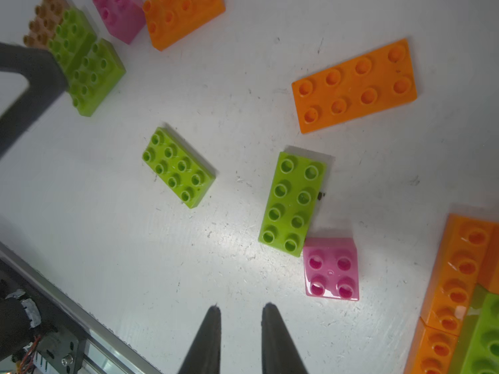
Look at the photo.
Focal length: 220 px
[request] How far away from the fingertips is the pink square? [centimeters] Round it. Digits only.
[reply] 8
